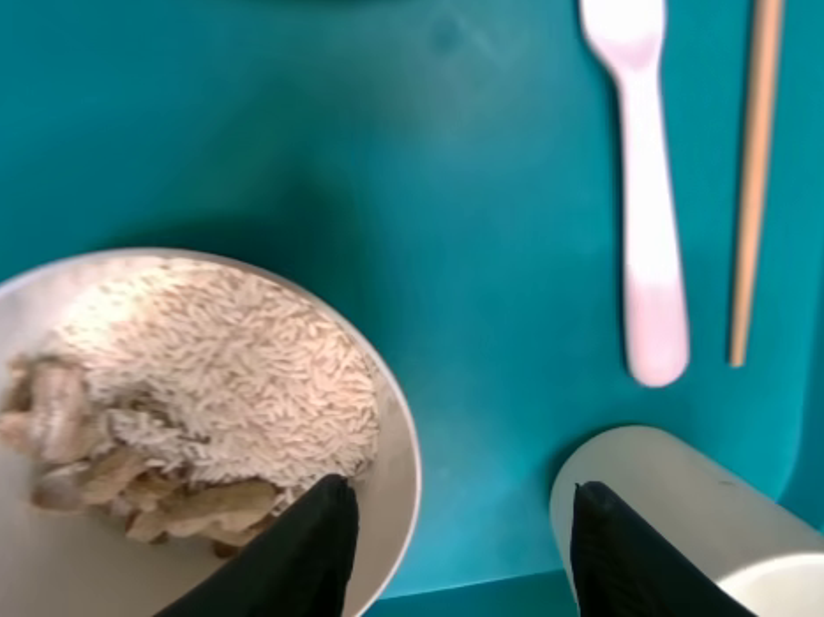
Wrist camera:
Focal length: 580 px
To move the white fork at (x=662, y=307) off the picture by the shortest route, should it be slid right or left?
right
Using clock directions with 12 straight ahead, is the white bowl at (x=2, y=561) nearer 3 o'clock or 9 o'clock for someone in front of the camera facing it?
3 o'clock
